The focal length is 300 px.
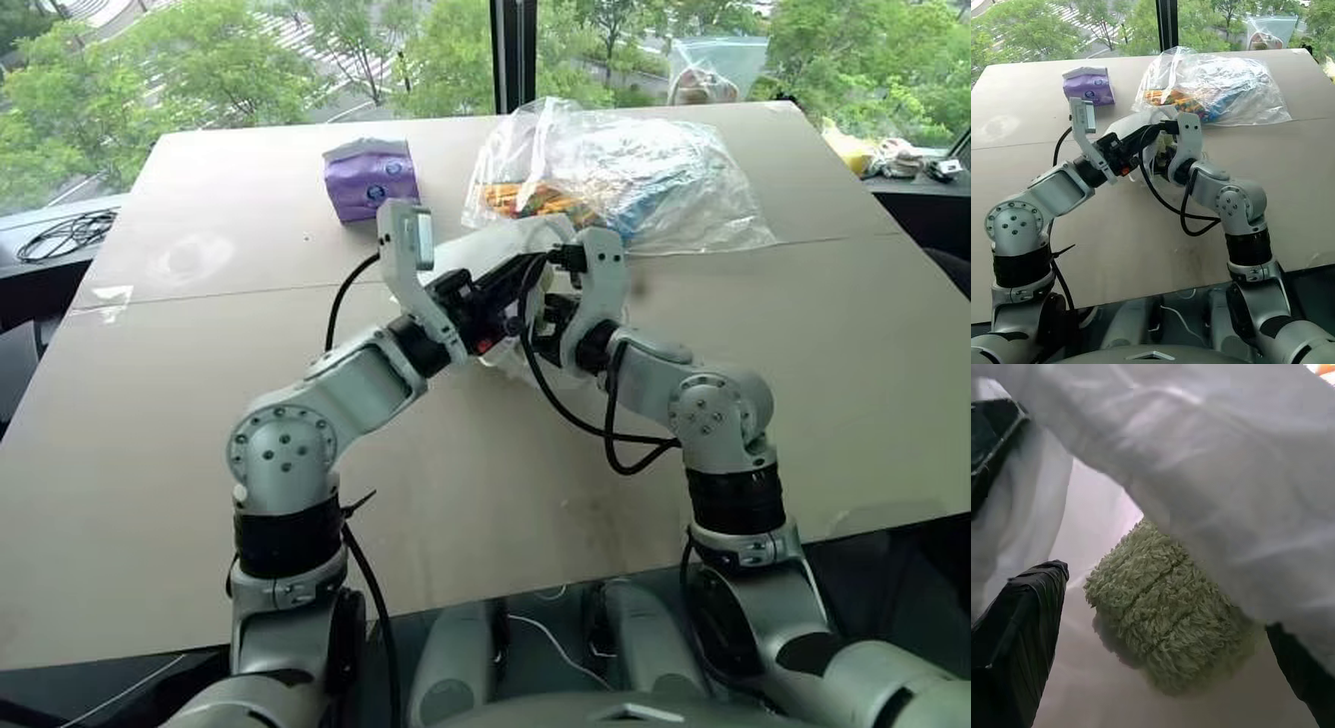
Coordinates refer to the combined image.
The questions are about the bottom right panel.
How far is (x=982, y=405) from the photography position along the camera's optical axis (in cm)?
6.5

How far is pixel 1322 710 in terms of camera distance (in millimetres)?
68

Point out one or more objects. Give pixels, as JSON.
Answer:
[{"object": "towel", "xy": [1167, 607]}]

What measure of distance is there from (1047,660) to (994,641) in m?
0.022

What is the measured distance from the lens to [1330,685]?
65 mm

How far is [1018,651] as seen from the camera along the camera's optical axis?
0.059 meters

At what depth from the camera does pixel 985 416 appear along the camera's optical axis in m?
0.065

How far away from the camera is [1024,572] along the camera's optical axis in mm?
82

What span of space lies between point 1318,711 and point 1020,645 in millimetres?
67

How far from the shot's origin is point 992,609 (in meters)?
0.065

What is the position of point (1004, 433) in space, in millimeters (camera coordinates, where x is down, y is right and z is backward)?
(-27, -36, -69)

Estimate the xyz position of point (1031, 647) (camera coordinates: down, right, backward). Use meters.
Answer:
(0.023, -0.027, -0.065)

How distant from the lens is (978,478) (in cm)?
6.5
